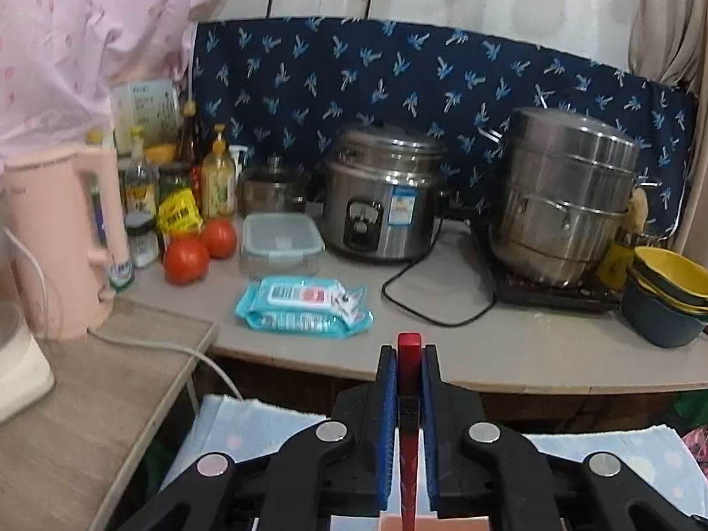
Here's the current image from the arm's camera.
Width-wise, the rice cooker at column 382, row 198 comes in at 0.228 meters.
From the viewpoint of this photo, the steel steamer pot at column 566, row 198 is 0.645 meters away.
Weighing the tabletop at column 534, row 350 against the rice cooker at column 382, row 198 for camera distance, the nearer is the tabletop.
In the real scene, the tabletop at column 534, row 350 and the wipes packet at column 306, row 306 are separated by 0.369 meters, point to point.
